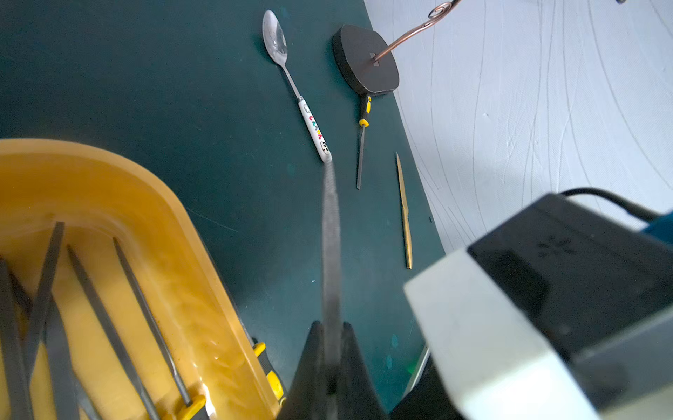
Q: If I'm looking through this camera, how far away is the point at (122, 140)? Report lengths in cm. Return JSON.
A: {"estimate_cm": 17}
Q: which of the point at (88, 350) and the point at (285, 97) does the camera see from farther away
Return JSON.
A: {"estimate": "point at (285, 97)"}
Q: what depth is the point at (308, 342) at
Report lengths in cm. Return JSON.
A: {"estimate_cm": 8}
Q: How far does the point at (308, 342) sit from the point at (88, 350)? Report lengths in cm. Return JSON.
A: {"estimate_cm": 15}
